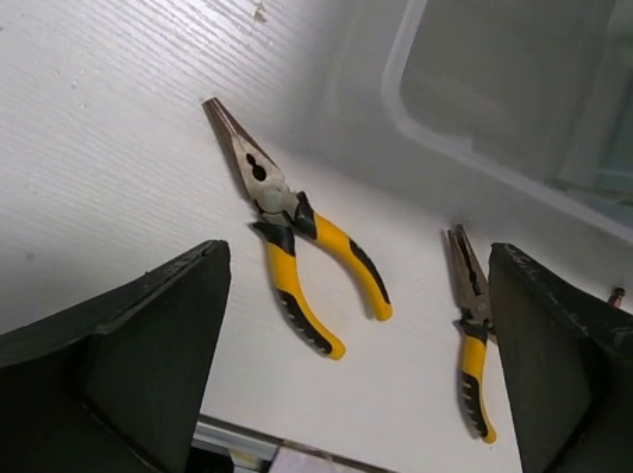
In the photo, the pliers @ (473, 290) are found to the right of the gripper.
Ignoring sideways offset, the pliers @ (473, 290) are ahead of the fingertips along the approach axis by ten centimetres.
